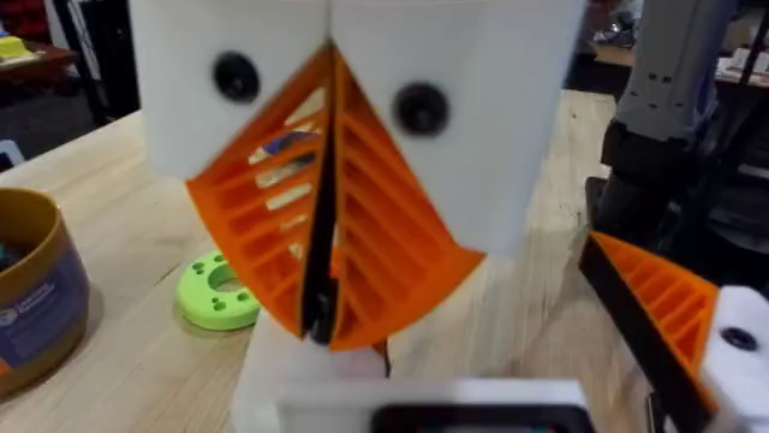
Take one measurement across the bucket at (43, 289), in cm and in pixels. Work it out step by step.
True size ≈ 13.1 cm
Edges: (45, 195), (45, 374)
Size in pixels = 374 − 195 = 179 px
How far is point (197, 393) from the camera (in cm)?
30.9
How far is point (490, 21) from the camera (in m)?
0.083
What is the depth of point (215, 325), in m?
0.347
